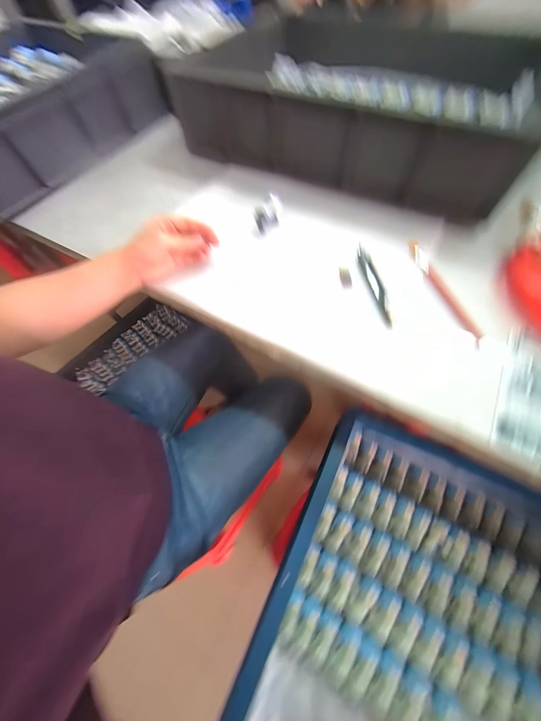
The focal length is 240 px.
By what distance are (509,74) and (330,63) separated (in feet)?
1.233

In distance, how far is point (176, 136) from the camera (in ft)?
1.811

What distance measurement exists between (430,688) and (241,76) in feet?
2.923

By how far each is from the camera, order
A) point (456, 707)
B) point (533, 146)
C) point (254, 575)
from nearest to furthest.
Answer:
point (533, 146) < point (456, 707) < point (254, 575)

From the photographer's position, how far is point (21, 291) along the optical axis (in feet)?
0.932

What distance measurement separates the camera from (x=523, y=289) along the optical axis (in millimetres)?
307

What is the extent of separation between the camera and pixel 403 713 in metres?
0.304

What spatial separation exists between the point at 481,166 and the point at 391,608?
616 millimetres

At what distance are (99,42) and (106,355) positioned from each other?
985 millimetres

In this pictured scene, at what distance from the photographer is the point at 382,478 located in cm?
41.7

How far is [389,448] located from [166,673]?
804mm

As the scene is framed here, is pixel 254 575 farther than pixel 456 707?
Yes

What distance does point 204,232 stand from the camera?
0.327 m

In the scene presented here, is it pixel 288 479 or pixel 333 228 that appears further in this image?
pixel 288 479

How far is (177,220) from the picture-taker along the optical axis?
322 millimetres

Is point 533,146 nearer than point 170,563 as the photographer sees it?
Yes

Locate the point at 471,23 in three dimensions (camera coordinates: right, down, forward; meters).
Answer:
(0.395, -0.663, 0.471)

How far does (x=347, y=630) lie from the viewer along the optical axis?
0.348 meters

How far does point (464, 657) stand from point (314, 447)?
1.874ft

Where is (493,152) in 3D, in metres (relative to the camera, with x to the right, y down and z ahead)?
(0.271, -0.252, 0.291)

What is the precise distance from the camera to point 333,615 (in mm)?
348

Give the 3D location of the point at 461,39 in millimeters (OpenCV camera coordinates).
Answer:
(386, -650, 485)

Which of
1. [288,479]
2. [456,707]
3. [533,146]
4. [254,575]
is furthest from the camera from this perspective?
[288,479]
